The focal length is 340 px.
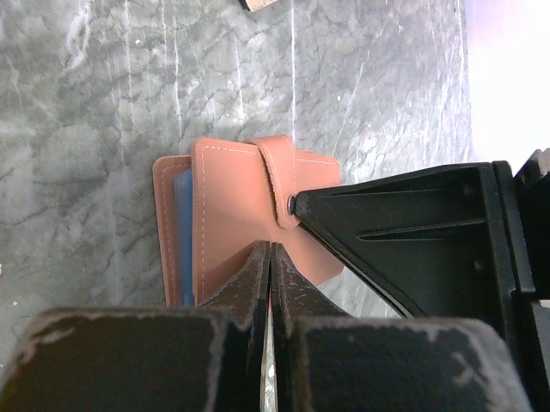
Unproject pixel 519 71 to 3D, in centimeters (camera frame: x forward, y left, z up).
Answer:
(49.6, -36.6, 20.4)

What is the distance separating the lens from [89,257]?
0.111 m

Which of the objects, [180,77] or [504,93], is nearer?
[180,77]

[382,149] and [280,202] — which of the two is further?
[382,149]

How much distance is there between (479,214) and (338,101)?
0.127m

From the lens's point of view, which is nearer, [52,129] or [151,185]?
[52,129]

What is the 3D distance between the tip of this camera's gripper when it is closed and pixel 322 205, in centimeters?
2.9

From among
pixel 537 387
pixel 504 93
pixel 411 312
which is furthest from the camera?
pixel 504 93

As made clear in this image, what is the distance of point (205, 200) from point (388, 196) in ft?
0.253

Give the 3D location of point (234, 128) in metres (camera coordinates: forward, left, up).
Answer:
(0.155, 0.018, 0.037)

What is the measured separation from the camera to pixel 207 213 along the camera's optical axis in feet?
0.409

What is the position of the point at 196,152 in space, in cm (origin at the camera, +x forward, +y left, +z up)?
(12.1, 2.8, 2.0)

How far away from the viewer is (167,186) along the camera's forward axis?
12.7cm

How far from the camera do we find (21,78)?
0.095 metres

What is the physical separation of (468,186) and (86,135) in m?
0.139

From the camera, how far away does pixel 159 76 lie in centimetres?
12.6

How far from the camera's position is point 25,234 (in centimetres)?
9.7

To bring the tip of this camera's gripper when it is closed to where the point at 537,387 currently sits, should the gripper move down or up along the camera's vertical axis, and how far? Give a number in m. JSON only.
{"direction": "down", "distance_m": 0.031}

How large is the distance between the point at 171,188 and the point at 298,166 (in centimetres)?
6.2

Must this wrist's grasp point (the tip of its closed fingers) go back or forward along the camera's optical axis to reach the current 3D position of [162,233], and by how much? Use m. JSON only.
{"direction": "back", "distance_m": 0.021}

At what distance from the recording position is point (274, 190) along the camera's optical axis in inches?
5.87

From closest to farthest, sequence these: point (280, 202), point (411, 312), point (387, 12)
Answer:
point (411, 312), point (280, 202), point (387, 12)

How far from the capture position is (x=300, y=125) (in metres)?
0.193

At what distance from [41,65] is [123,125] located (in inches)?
1.10

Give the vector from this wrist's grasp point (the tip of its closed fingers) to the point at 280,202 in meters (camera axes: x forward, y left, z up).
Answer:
(0.002, -0.002, 0.021)

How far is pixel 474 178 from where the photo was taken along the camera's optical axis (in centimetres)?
12.6

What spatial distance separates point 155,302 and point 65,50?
0.091 metres
